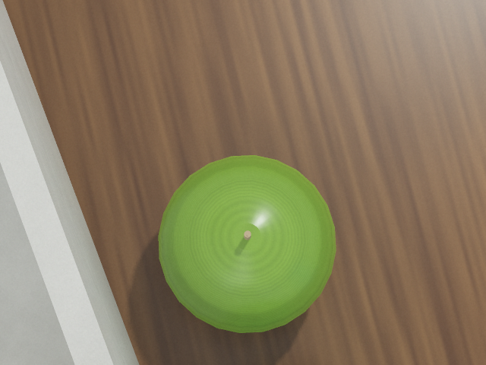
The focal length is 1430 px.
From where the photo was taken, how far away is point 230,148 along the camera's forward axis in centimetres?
59.4

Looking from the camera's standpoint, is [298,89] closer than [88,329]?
No

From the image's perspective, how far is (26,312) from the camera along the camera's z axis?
58.2cm

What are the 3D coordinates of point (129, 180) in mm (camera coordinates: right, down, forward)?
(-47, -1, 592)

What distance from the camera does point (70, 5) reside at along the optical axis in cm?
60.1

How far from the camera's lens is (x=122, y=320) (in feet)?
1.917

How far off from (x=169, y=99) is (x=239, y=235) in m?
0.094

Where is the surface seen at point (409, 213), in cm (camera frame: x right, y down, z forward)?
(6.9, 1.3, 59.0)

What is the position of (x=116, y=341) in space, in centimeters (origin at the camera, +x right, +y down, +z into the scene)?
(-4.5, 5.7, 51.2)

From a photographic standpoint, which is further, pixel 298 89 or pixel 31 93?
pixel 298 89

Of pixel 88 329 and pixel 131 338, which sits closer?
pixel 88 329

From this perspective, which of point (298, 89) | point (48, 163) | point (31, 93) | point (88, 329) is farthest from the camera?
point (298, 89)

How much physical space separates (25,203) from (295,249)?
110mm

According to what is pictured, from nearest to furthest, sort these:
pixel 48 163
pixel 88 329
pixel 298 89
1. pixel 88 329
2. pixel 48 163
3. pixel 298 89

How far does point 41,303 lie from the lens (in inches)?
22.93

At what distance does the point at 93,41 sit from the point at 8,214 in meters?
0.081

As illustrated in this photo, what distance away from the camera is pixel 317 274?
0.537 metres

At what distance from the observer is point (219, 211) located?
528 millimetres

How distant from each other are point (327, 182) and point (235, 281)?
0.084 metres

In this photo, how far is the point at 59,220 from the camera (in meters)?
0.469

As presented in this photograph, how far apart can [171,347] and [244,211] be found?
0.085m

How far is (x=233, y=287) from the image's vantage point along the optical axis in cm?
52.7

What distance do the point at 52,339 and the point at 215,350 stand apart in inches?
2.61
